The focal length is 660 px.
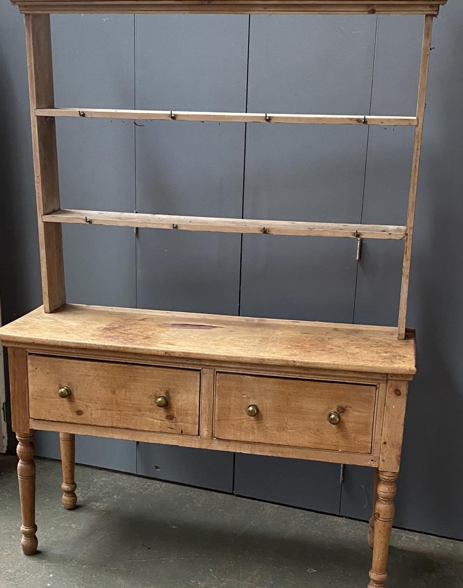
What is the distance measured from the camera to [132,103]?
108 inches

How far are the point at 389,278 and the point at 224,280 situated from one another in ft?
2.21

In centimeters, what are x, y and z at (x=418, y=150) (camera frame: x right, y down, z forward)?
(60, -46, 215)

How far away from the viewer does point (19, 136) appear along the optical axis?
2932 mm

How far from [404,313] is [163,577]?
50.7 inches

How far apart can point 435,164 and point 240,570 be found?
1.67 m

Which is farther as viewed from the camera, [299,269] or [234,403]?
[299,269]

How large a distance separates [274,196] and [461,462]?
1288 millimetres

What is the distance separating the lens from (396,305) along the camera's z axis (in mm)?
2613

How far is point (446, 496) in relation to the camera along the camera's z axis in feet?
8.80

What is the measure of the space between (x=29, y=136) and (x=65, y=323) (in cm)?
98

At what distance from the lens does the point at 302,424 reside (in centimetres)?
218

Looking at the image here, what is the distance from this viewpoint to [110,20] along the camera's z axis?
268 cm

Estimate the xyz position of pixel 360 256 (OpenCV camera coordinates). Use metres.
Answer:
(0.50, -0.15, 2.60)

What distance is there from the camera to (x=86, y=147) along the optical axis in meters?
2.84

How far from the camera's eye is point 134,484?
9.97 ft

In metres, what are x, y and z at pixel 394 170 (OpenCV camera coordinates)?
(0.61, -0.47, 2.51)

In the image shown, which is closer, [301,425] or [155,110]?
[301,425]

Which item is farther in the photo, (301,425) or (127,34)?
(127,34)

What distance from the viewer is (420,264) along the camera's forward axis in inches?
100

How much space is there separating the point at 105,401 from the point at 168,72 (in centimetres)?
132
